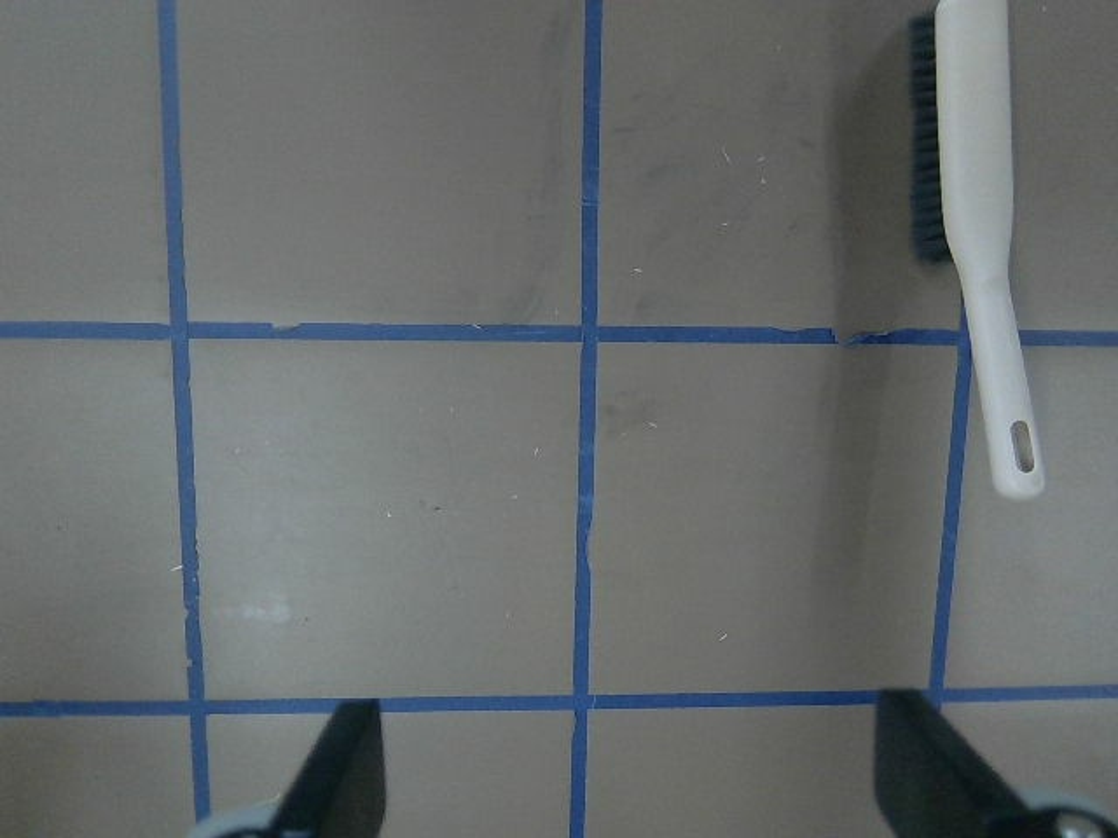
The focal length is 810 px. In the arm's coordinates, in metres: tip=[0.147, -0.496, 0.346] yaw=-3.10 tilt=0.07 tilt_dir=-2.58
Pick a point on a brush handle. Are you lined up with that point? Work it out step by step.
Brush handle: at (996, 344)
Spot straight below the gripper: (552, 477)
Error right in the picture ≈ 0.236 m
Error up in the picture ≈ 0.074 m
Picture right, in the arm's axes = (cos(yaw), sin(yaw)) = (cos(-3.10), sin(-3.10)) = (-0.999, -0.042)
Picture up, in the arm's axes = (-sin(yaw), cos(yaw)) = (0.042, -0.999)
Move = error right × picture right + error up × picture up = 0.236 × (-0.999, -0.042) + 0.074 × (0.042, -0.999) = (-0.233, -0.084) m
Target = tip + move = (0.147, -0.496) + (-0.233, -0.084) = (-0.086, -0.580) m
Distance to move = √((-0.233)² + (-0.084)²) = 0.248 m
Lined up (within 0.02 m)? 0.248 ≥ 0.02, so no
